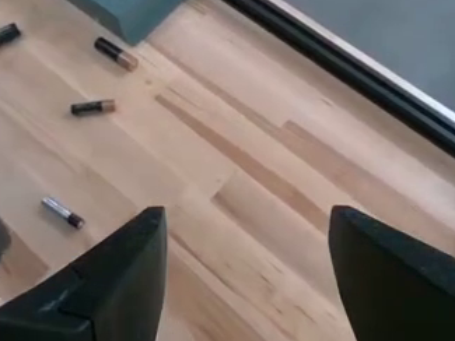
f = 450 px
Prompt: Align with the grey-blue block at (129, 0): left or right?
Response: Left

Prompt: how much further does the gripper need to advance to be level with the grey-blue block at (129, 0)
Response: 38.3 cm

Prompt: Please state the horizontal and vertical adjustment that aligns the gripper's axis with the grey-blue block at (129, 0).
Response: 9.4 cm to the left; 3.5 cm up

